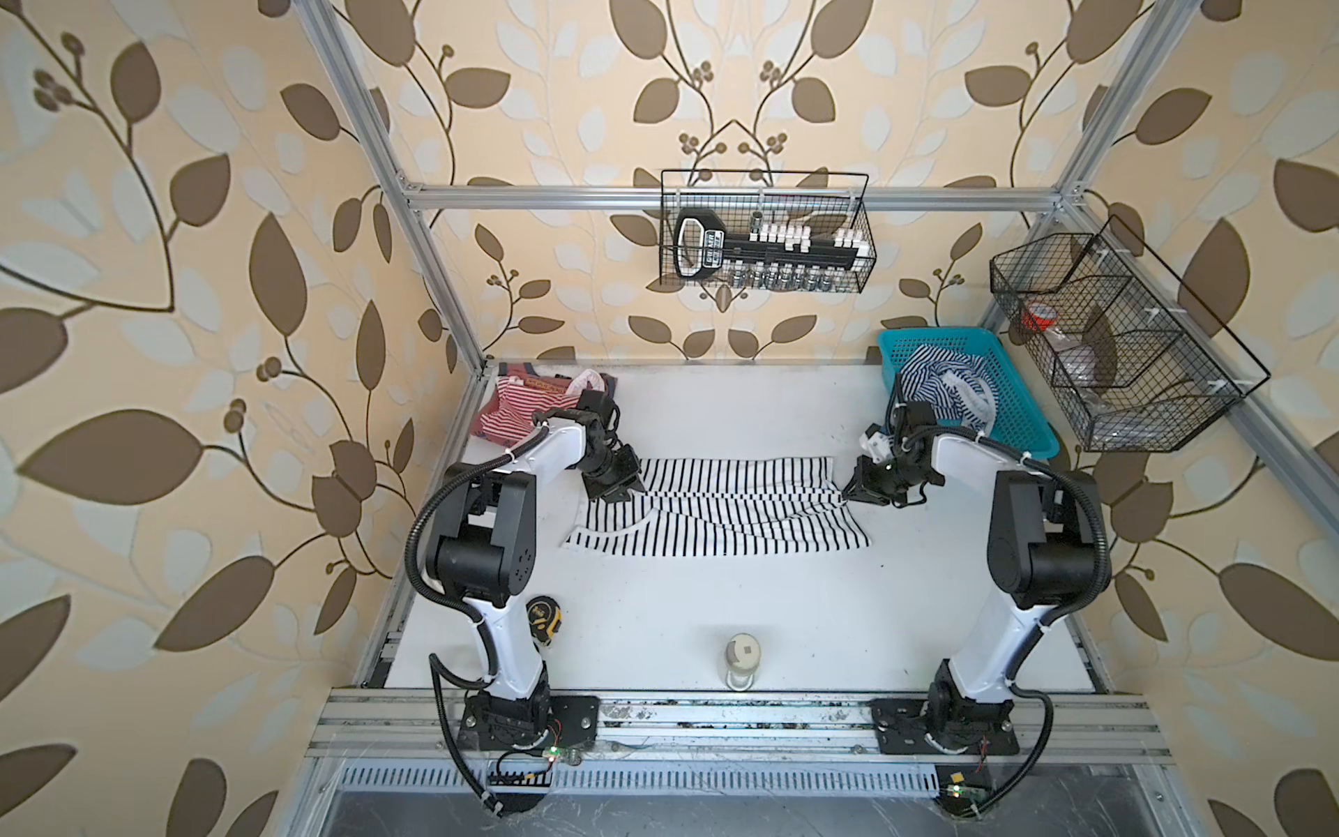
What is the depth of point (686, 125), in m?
0.849
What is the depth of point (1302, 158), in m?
0.581
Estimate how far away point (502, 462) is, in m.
0.554
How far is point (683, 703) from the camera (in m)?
0.785
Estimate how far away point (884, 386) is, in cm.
119.3
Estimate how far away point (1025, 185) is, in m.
0.926
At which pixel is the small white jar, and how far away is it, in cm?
(743, 650), 72.2 cm
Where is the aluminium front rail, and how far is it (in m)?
(390, 750), 0.739 m
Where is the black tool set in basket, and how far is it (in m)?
(769, 254), 0.850 m
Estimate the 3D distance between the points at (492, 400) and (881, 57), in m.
0.947
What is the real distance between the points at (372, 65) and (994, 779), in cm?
139.0
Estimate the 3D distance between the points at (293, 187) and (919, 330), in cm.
115.8
